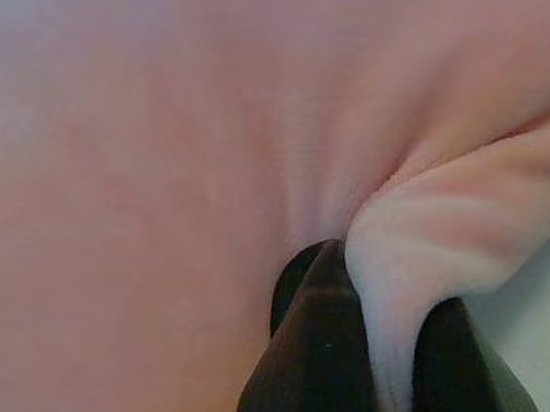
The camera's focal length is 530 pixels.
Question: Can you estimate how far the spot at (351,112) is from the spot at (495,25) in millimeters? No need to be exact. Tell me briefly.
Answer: Looks like 29 mm.

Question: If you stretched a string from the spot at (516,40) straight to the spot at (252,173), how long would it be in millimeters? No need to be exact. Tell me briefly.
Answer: roughly 52 mm

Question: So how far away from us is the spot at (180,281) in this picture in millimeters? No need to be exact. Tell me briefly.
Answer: Its depth is about 92 mm.

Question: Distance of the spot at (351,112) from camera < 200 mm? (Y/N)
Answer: Y.

